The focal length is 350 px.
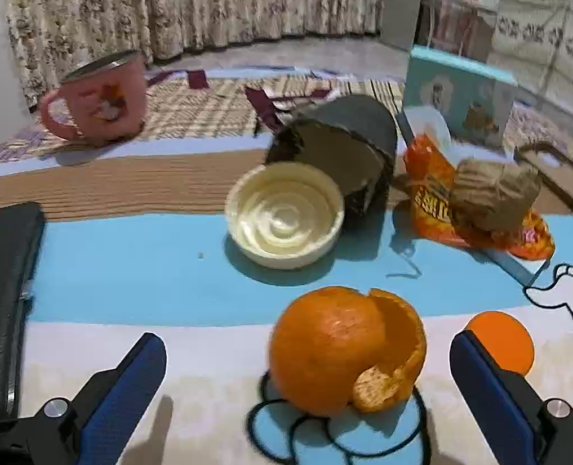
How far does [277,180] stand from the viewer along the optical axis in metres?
0.194

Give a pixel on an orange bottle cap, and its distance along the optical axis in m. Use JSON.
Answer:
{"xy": [503, 348], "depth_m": 0.129}

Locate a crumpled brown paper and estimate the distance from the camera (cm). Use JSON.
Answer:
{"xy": [494, 190], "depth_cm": 17.0}

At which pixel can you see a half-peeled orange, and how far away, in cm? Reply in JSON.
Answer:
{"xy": [345, 351], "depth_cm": 10.1}

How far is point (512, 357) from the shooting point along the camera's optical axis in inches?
4.93

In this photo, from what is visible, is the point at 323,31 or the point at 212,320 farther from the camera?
the point at 323,31

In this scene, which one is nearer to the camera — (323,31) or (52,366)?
(52,366)

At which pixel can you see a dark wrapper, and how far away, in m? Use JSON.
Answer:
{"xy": [340, 151], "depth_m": 0.176}

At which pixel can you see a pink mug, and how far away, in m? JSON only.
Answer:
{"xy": [97, 103], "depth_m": 0.238}

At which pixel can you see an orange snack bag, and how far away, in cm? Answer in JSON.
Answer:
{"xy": [441, 207], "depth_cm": 20.9}

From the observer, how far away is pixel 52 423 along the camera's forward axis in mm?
56

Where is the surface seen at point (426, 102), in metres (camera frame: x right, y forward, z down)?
(0.132, 0.297, -0.125)

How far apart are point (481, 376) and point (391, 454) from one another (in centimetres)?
5.3

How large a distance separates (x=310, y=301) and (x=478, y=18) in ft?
8.974

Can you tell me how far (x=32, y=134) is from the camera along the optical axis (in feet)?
0.991

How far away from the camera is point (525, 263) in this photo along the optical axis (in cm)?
17.1

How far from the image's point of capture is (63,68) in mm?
1612

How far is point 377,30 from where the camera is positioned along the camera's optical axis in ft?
8.547

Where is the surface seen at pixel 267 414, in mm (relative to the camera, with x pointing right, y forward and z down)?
(-8, 121, 69)

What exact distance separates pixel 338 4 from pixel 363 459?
9.675ft

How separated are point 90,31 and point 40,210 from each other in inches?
81.78

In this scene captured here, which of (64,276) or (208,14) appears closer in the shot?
(64,276)

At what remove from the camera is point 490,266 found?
0.588ft
